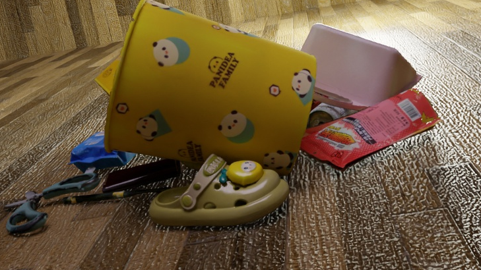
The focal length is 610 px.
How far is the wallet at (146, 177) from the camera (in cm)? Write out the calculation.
Edges: (103, 184), (180, 165)
Real size across the view: about 12.9 cm
Size in pixels = sqrt((180 - 103)^2 + (184 - 165)^2) = 79 px
Distance = focal length * real size / size in pixels = 610 * 12.9 / 79 = 99.6 cm
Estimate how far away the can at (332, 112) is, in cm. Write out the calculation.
Edges: (314, 101), (357, 111)
Real size across the view: about 7.8 cm
Size in pixels = sqrt((357 - 314)^2 + (111 - 101)^2) = 44 px
Distance = focal length * real size / size in pixels = 610 * 7.8 / 44 = 108.1 cm
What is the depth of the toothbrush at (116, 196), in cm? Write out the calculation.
Edges: (62, 201), (167, 189)
Real size across the view: about 15.9 cm
Size in pixels = sqrt((167 - 62)^2 + (201 - 189)^2) = 106 px
Distance = focal length * real size / size in pixels = 610 * 15.9 / 106 = 91.5 cm
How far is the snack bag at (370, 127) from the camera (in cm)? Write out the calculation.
Edges: (305, 152), (431, 104)
Real size across the view: about 20.7 cm
Size in pixels = sqrt((431 - 305)^2 + (152 - 104)^2) = 135 px
Distance = focal length * real size / size in pixels = 610 * 20.7 / 135 = 93.5 cm
